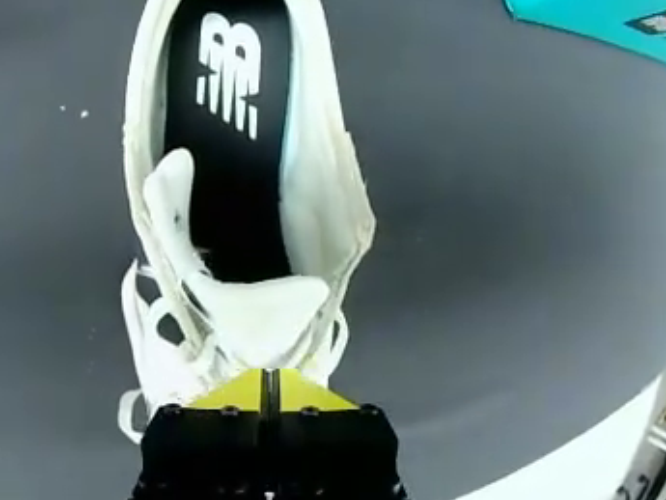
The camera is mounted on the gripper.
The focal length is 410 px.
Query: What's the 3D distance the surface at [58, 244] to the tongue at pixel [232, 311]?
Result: Approx. 5.8 inches
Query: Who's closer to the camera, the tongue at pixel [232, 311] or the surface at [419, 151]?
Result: The tongue at pixel [232, 311]
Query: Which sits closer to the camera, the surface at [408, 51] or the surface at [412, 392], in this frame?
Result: The surface at [408, 51]
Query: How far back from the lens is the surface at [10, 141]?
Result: Approx. 6.9 inches
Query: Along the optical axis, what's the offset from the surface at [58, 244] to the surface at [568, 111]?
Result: Approx. 3.4 inches
